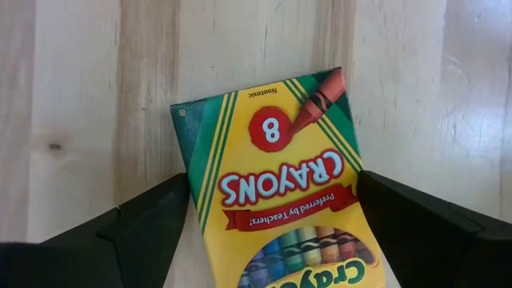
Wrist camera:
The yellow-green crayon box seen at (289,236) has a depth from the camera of 0.10 meters.
